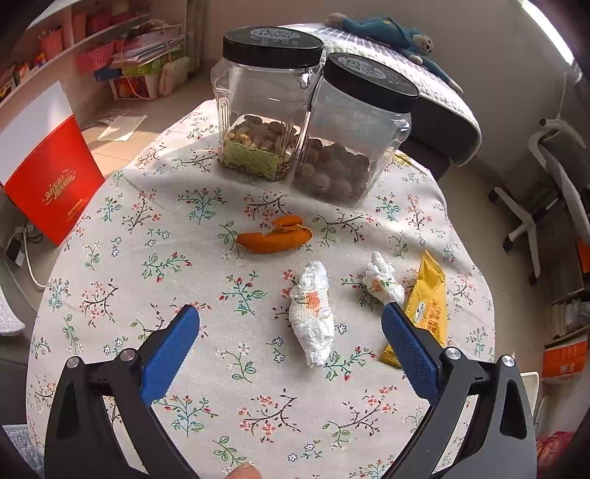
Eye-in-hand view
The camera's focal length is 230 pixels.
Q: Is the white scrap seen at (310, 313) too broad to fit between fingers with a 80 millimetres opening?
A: No.
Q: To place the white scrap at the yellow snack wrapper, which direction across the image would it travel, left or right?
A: right
